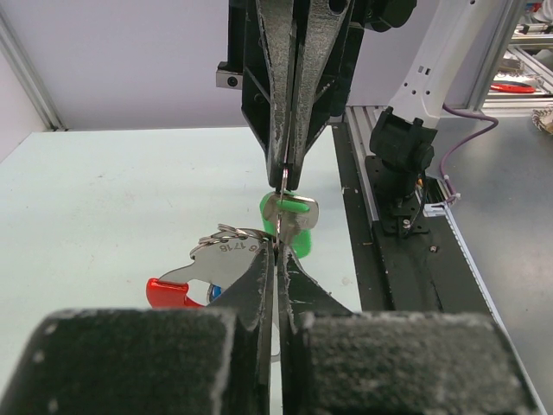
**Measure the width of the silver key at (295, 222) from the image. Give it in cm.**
~2.0 centimeters

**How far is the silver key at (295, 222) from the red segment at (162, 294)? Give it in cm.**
~8.5 centimeters

